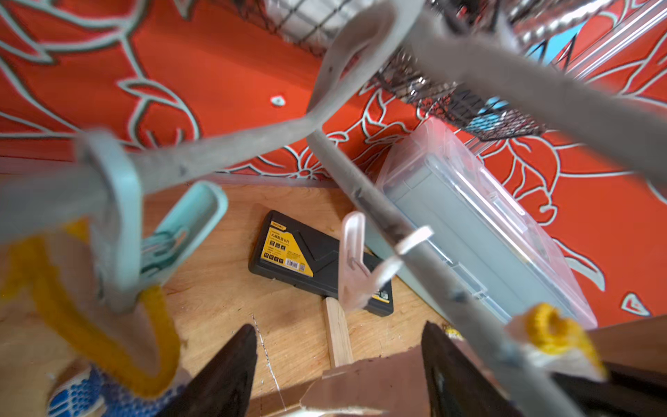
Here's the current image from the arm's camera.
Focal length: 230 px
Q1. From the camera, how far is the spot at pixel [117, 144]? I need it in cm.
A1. 6 cm or so.

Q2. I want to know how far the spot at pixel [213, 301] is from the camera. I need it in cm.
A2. About 27 cm.

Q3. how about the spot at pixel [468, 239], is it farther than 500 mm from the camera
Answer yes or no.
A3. No.

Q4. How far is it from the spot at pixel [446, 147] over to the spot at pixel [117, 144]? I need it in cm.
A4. Around 39 cm.

